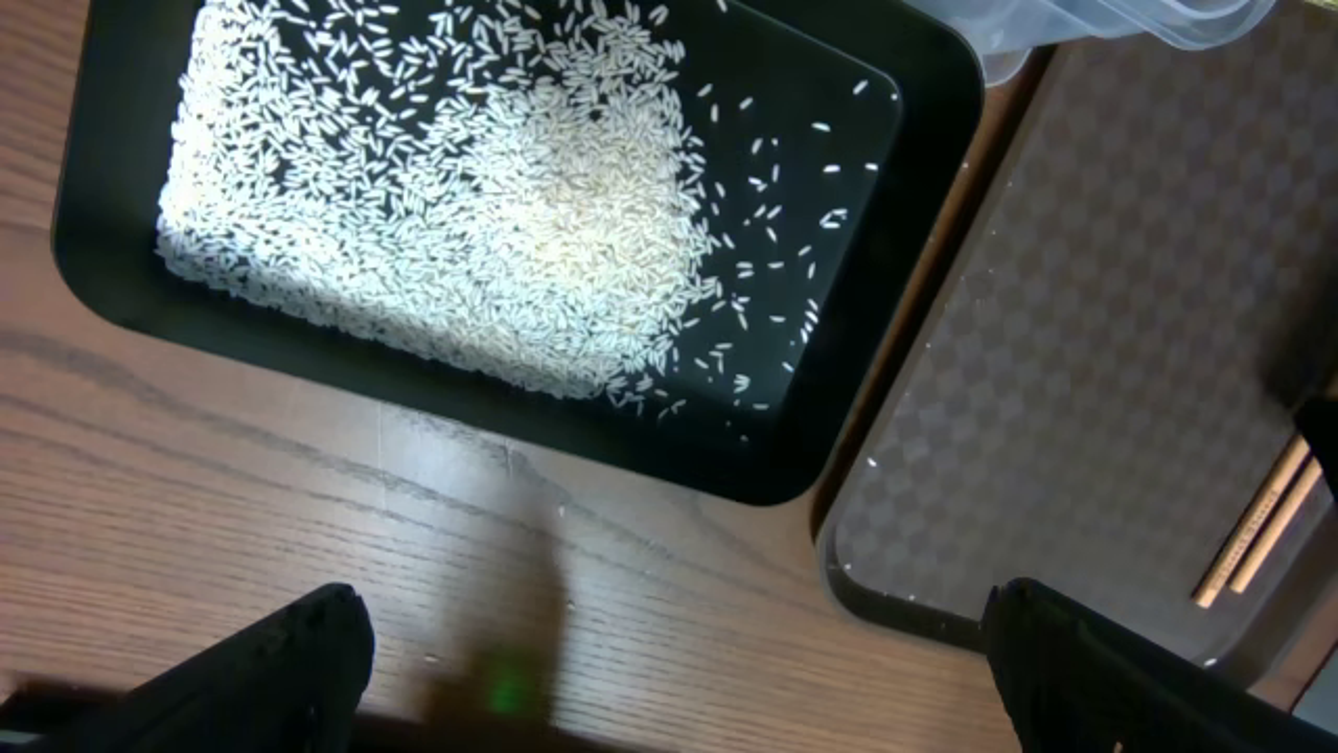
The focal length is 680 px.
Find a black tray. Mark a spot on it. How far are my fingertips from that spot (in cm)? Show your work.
Where the fingertips would meet: at (667, 618), depth ≈ 9.5 cm
Black tray: at (805, 452), depth ≈ 28.9 cm
Forward = object depth − fingertip depth = 28.9 − 9.5 = 19.4 cm
Right of the fingertips ≈ 5.7 cm
Down from the fingertips ≈ -0.2 cm
Distance = √(forward² + right² + down²) = √(19.4² + 5.7² + (-0.2)²) = 20.2 cm
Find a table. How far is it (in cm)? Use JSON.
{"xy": [314, 503], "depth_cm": 28.4}
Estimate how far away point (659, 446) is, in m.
0.293
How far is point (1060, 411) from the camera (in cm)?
32.7
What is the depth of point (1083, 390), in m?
0.326
